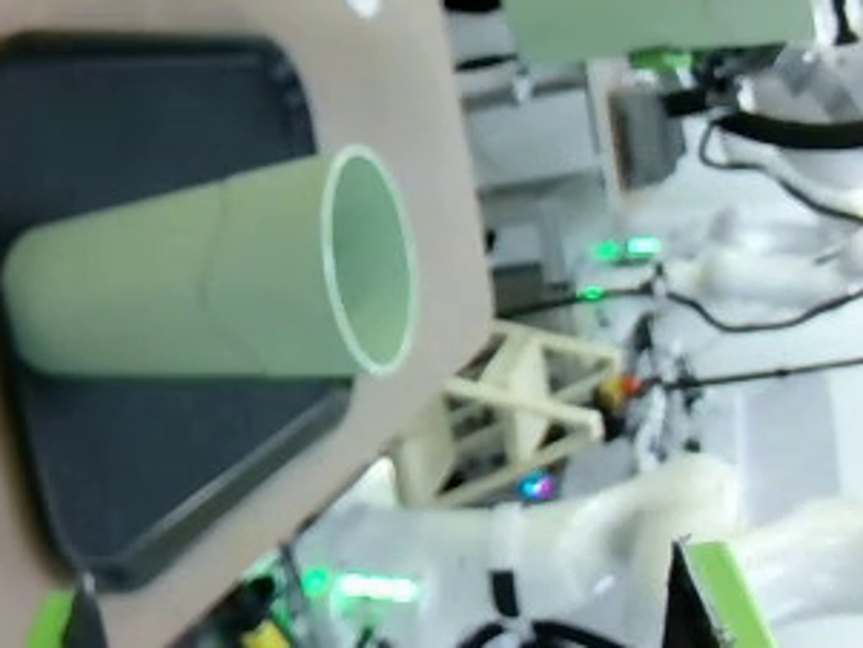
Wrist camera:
**Question:** distance camera the cup located at <259, 273>
**Answer:** Estimated at 14.5 inches.

**Question:** Please estimate the real-world length of the cup located at <259, 273>, taking its longest visible dimension.
**Answer:** Probably 6.8 inches.

**Question:** What's the cup located at <259, 273>'s width?
**Answer:** I'd estimate 2.9 inches.

**Question:** So how far is the black tray located at <81, 124> from the cup located at <259, 273>?
**Answer:** The distance is about 7.0 inches.

